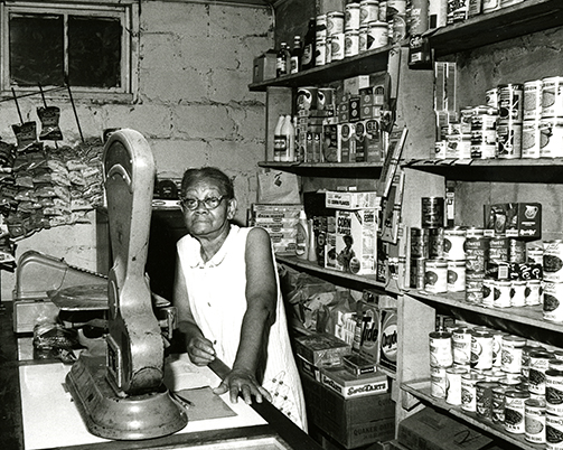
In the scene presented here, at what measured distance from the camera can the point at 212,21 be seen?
5270 millimetres

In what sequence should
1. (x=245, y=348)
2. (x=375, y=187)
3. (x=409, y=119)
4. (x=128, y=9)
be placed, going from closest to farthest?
(x=245, y=348) < (x=409, y=119) < (x=375, y=187) < (x=128, y=9)

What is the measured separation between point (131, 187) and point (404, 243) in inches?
78.7

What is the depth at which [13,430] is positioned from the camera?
174 centimetres

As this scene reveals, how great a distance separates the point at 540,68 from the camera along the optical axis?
3.04 meters

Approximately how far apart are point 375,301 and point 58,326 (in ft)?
6.16

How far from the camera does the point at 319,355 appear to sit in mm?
3981

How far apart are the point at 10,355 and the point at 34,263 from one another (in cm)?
81

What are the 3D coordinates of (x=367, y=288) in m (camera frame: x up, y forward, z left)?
(-0.38, 4.34, -0.51)

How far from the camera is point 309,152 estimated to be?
441cm

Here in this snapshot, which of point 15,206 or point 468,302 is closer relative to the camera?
point 468,302

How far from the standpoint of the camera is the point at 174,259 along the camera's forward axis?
4729 millimetres

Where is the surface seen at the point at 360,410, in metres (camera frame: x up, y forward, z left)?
(-0.92, 3.64, -0.40)

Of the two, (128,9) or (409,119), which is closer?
(409,119)

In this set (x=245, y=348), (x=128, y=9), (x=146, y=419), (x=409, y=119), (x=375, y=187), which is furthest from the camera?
(x=128, y=9)

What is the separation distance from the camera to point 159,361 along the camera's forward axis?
1.68 metres

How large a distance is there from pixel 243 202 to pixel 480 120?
280 centimetres

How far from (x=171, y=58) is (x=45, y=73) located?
0.87 m

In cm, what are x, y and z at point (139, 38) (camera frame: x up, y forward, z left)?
(130, 511, 99)

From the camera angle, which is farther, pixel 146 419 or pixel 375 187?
pixel 375 187

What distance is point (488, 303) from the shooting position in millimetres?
2841

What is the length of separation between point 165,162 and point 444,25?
8.43 feet

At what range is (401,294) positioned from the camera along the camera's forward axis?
133 inches
